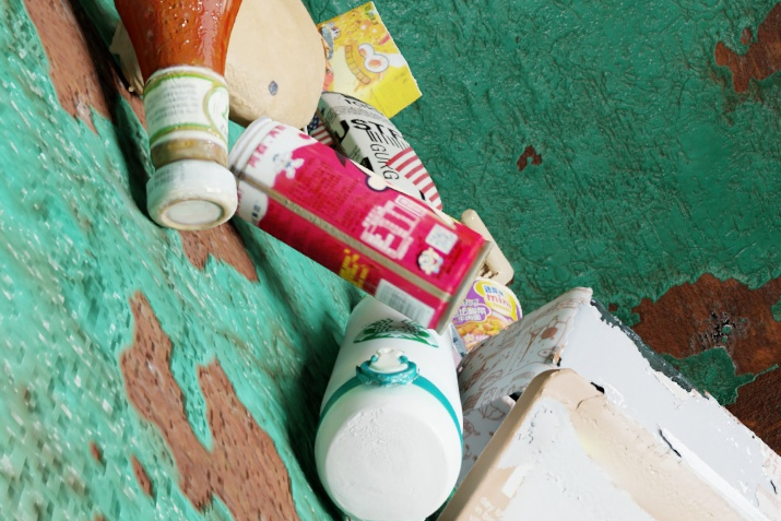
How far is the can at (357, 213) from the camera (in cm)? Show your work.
Edge pixels: (230, 152), (469, 289)
Physical size: about 13.7 cm
Size in the image = sqrt((469 - 230)^2 + (289 - 152)^2) = 275 px
Focal length: about 1000 px
Depth = focal length * physical size / size in the image = 1000 * 13.7 / 275 = 49.8 cm
